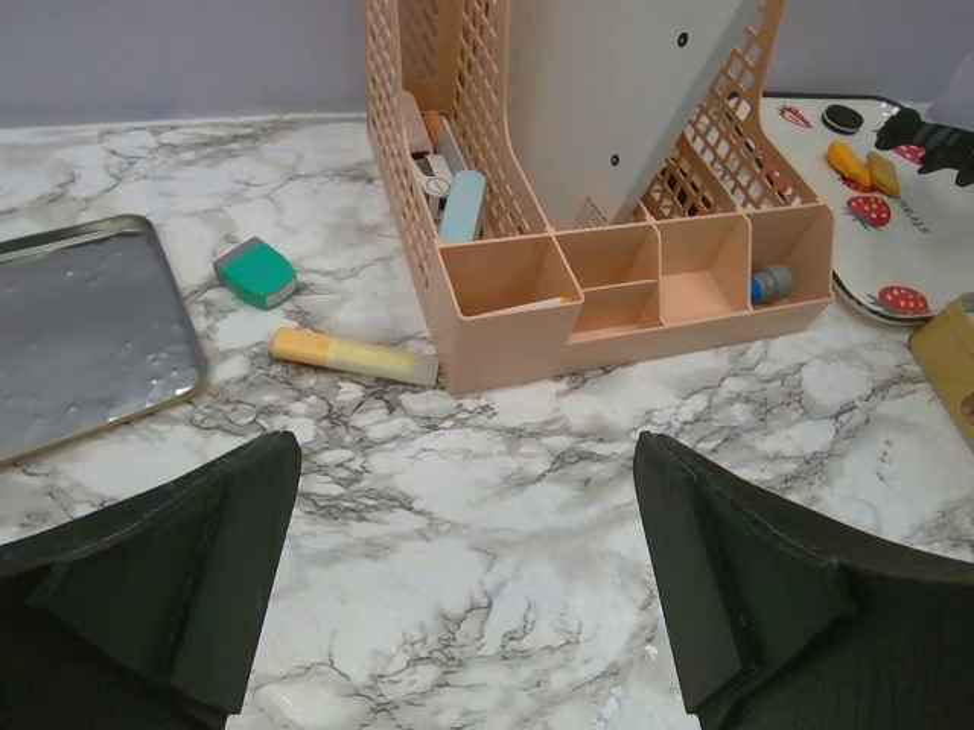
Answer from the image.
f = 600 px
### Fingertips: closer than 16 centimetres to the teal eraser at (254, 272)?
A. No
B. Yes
A

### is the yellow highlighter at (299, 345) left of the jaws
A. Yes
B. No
A

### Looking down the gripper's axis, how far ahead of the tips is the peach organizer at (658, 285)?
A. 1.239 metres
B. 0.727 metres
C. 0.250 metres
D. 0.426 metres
C

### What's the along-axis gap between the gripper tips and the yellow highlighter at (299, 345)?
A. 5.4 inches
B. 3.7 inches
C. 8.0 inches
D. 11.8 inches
C

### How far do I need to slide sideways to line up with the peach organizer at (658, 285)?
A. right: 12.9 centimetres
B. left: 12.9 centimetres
A

